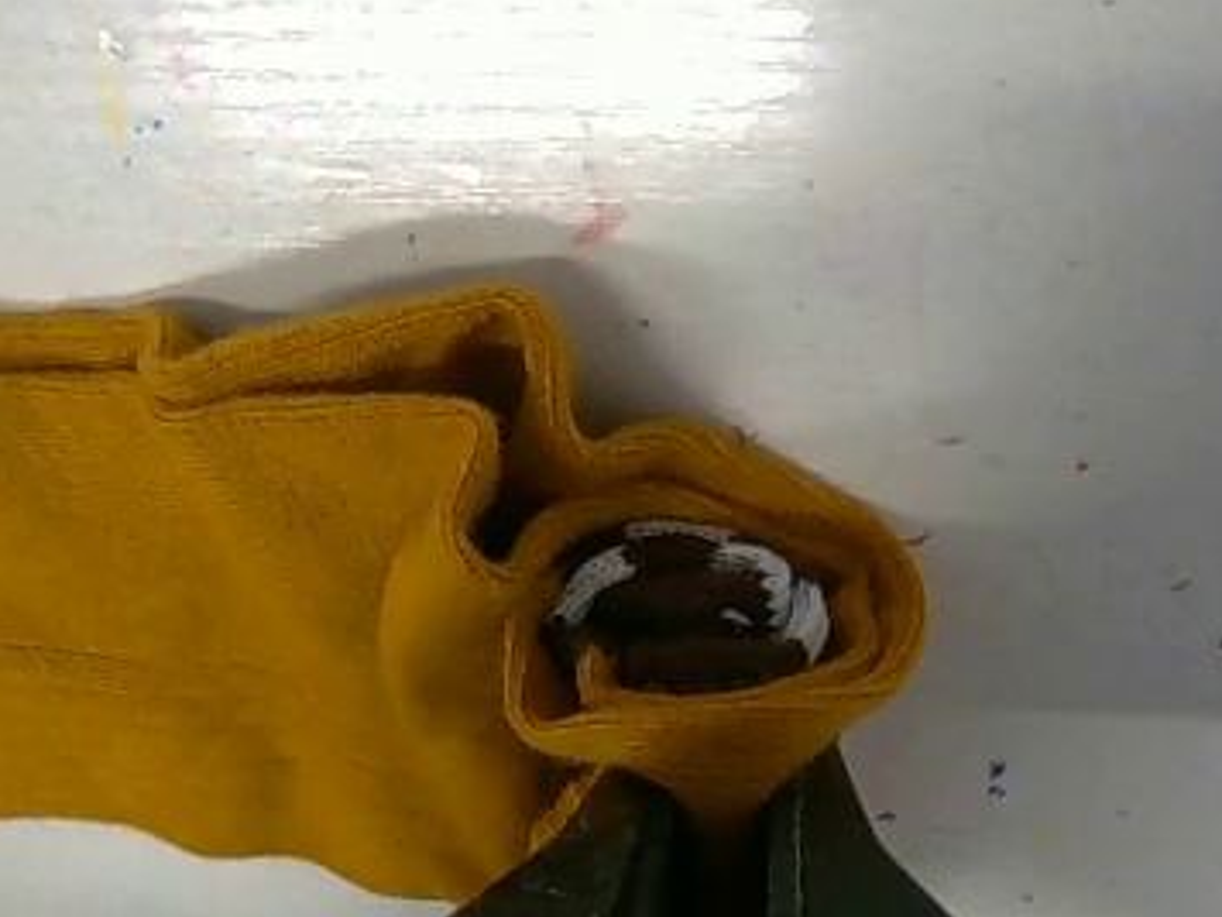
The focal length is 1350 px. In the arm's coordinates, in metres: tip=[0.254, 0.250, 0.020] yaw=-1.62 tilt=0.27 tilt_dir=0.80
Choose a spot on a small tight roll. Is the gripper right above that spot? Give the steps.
Small tight roll: pixel (688, 613)
Where the gripper would land: (738, 751)
Gap right in the image ≈ -0.004 m
Gap up in the image ≈ 0.022 m
Image right, in the arm's axes = (cos(yaw), sin(yaw)) = (cos(-1.62), sin(-1.62)) = (-0.049, -0.999)
Image up, in the arm's axes = (-sin(yaw), cos(yaw)) = (0.999, -0.049)
Move = gap right × image right + gap up × image up = -0.004 × (-0.049, -0.999) + 0.022 × (0.999, -0.049) = (0.022, 0.003) m
Goal = tip + move = (0.254, 0.250) + (0.022, 0.003) = (0.276, 0.253) m
Distance to move = √(0.022² + 0.003²) = 0.022 m
Lined up (within 0.02 m)? 0.022 ≥ 0.02, so no
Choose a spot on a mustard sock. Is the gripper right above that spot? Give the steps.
Mustard sock: pixel (77, 589)
Where the gripper would land: (738, 751)
Gap right in the image ≈ -0.082 m
Gap up in the image ≈ 0.006 m
Image right, in the arm's axes = (cos(yaw), sin(yaw)) = (cos(-1.62), sin(-1.62)) = (-0.049, -0.999)
Image up, in the arm's axes = (-sin(yaw), cos(yaw)) = (0.999, -0.049)
Move = gap right × image right + gap up × image up = -0.082 × (-0.049, -0.999) + 0.006 × (0.999, -0.049) = (0.010, 0.082) m
Goal = tip + move = (0.254, 0.250) + (0.010, 0.082) = (0.264, 0.332) m
Distance to move = √(0.010² + 0.082²) = 0.083 m
Lined up (within 0.02 m)? 0.083 ≥ 0.02, so no
